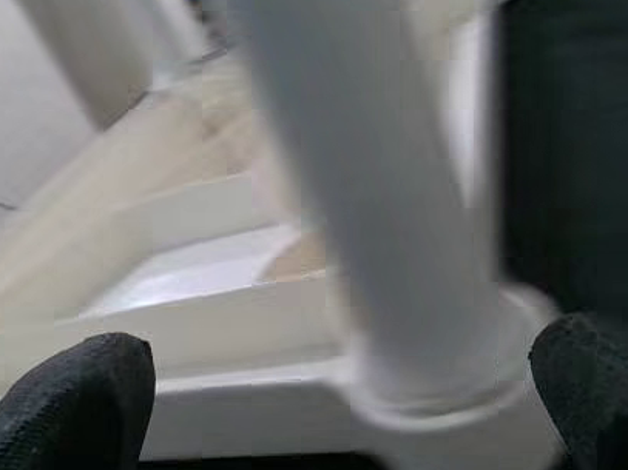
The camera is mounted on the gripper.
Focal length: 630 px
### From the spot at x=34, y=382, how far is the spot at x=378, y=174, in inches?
3 in

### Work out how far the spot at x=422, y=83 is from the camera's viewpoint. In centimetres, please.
12 cm

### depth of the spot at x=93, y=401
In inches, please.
3 in

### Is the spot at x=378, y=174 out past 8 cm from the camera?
yes

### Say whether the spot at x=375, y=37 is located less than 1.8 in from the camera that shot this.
no

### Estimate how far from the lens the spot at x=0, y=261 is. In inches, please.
16 in

